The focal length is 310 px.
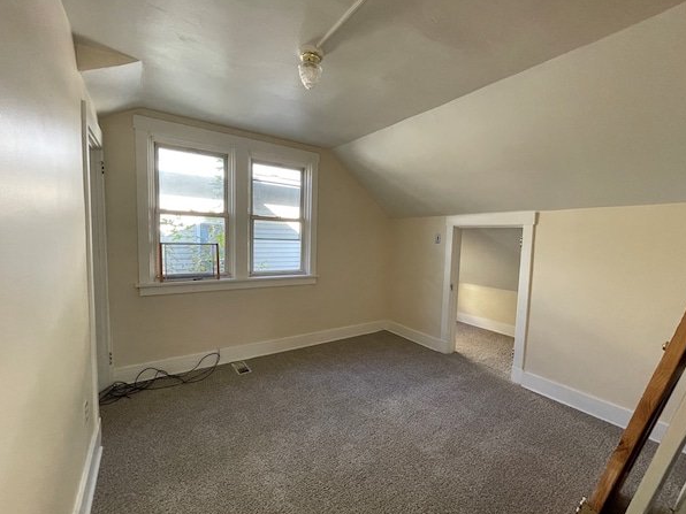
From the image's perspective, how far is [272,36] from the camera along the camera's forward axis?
5.28ft

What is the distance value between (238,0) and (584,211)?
9.11 feet

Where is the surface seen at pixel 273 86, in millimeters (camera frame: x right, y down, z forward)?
(-475, -1168, 2165)

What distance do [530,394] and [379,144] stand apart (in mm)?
2742

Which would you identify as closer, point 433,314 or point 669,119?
point 669,119

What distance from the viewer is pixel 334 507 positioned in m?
1.58

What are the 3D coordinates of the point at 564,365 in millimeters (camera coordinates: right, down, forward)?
(1939, 947, 2662)

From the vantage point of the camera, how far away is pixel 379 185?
12.7 feet

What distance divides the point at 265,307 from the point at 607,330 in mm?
3165

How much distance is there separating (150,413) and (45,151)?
201 centimetres

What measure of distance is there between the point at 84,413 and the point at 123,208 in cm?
170

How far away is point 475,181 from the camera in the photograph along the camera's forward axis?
2.90m

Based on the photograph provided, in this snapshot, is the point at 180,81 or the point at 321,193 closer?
the point at 180,81

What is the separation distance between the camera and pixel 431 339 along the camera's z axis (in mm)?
3877

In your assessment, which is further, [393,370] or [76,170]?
[393,370]

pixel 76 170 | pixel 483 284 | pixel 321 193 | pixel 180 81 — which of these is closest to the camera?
pixel 76 170

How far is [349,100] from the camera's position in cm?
233

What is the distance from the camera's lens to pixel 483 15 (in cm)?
138

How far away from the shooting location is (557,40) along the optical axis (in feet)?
4.97

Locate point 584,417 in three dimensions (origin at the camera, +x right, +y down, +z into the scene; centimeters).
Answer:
(192, 128, 241)

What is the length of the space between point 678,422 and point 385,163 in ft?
9.61

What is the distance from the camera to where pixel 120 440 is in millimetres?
2040

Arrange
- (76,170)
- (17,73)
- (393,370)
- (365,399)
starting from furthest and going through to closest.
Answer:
(393,370), (365,399), (76,170), (17,73)
